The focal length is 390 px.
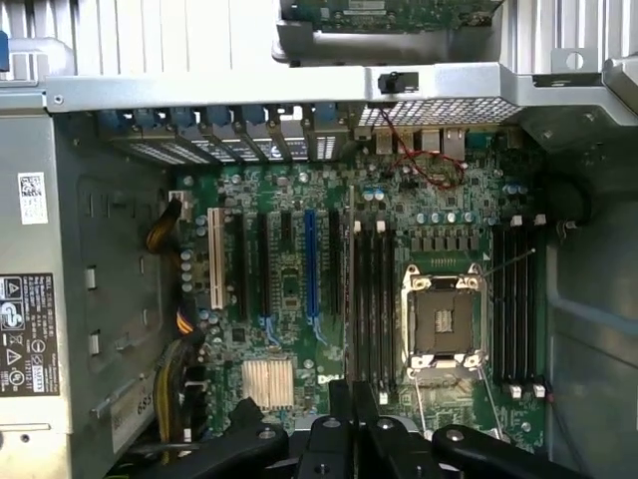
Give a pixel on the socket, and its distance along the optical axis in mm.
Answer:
[443,324], 350 mm

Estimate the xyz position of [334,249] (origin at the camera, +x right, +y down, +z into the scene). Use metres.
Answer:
(0.014, 0.005, 0.341)

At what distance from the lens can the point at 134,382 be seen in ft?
0.890

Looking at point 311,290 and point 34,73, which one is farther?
point 311,290

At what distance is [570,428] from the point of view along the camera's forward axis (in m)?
0.320

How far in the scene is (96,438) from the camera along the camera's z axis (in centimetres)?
22.9

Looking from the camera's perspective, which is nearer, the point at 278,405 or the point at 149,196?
the point at 149,196

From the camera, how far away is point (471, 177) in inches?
13.57

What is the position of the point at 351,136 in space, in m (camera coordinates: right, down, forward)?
(0.027, -0.089, 0.323)

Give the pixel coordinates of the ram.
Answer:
(350, 300)

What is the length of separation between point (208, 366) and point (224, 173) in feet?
0.570

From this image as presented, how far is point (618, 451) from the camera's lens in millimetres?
269

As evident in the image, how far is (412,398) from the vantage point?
1.161 feet

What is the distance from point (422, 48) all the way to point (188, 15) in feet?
0.704

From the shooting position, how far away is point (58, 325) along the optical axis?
0.201 meters

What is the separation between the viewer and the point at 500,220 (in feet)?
1.129

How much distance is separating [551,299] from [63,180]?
1.235 feet

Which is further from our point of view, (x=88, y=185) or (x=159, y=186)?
(x=159, y=186)
